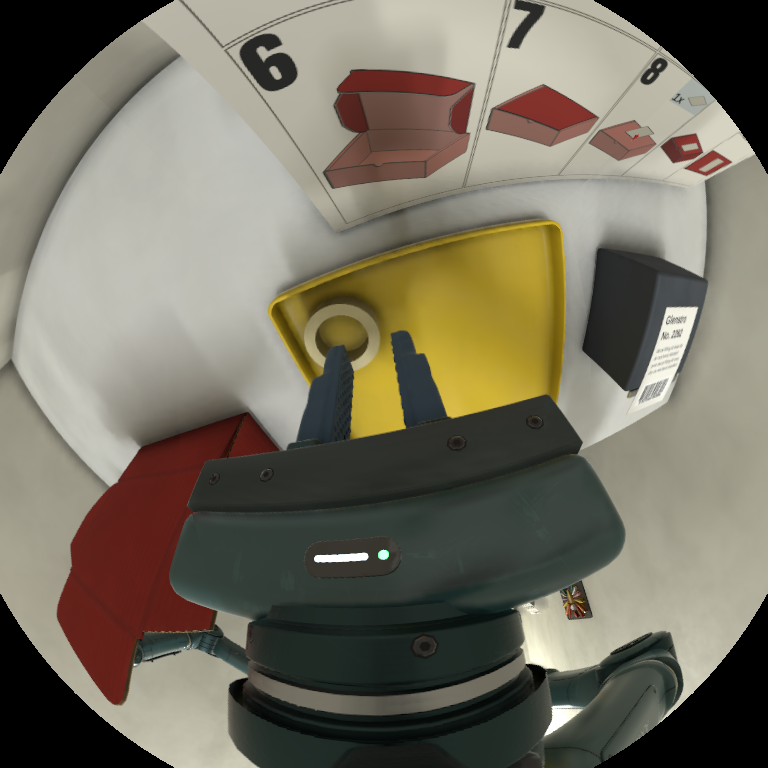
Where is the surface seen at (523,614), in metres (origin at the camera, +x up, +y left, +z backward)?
(-2.588, -1.566, -1.849)

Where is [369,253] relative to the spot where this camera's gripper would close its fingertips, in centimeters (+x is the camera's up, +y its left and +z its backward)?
(7.2, 0.3, -1.5)

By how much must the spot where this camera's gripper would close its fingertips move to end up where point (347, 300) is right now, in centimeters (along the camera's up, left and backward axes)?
(3.9, 1.8, -2.2)

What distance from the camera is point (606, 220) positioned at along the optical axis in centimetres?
14.2

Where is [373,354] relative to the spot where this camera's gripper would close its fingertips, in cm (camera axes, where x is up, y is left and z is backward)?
(0.3, 0.0, -3.9)

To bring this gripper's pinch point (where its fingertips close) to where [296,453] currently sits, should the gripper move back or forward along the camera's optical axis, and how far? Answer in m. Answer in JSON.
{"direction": "back", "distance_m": 0.083}

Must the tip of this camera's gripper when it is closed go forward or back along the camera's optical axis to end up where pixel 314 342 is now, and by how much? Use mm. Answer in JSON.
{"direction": "forward", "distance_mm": 30}

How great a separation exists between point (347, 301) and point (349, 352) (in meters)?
0.046

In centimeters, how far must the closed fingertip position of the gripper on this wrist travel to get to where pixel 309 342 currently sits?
5.6

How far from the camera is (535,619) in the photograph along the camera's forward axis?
1.394m

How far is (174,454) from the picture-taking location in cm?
21.7

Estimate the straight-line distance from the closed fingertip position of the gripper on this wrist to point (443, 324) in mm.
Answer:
76

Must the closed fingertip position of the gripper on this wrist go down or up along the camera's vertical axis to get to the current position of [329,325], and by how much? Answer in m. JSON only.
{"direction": "up", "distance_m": 0.026}

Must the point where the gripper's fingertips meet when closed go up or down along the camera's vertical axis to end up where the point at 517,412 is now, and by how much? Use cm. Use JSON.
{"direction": "down", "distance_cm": 2.5}

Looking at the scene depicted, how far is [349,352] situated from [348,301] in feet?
0.150

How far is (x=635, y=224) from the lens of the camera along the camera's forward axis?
138 millimetres

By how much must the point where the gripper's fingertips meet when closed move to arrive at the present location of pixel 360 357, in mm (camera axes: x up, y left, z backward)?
(1, 10, -39)

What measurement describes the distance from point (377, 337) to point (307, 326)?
0.162ft

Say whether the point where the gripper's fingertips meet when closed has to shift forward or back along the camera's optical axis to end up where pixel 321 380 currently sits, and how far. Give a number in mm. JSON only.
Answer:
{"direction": "back", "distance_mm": 32}

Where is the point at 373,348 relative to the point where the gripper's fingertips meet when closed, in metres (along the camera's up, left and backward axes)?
(0.007, 0.000, -0.036)
